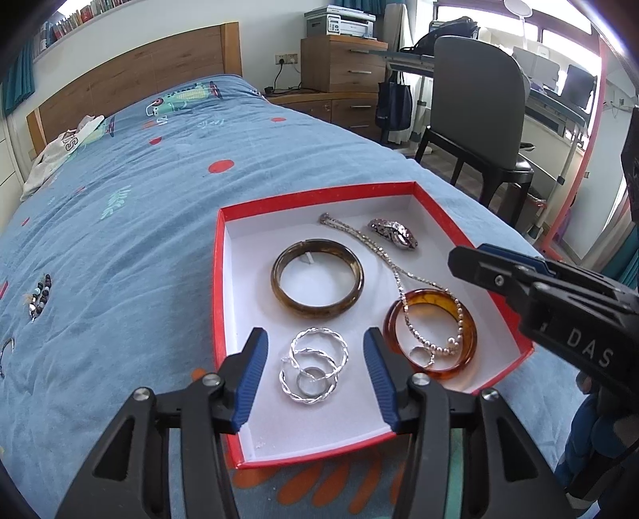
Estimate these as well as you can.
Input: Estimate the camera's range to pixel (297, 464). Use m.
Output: Pixel (297, 464) appears at a camera distance of 0.111 m.
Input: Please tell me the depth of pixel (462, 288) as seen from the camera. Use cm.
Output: Pixel (462, 288) appears at a camera distance of 19.0 cm.
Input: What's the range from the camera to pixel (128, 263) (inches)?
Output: The depth of pixel (128, 263) is 8.2 in.
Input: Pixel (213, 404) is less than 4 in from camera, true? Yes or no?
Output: Yes
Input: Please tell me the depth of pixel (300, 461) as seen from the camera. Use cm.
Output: The camera is separated from pixel (300, 461) by 8.9 cm.
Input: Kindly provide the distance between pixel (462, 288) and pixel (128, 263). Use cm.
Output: Straight-line distance, pixel (462, 288) to pixel (128, 263): 33.4 cm.
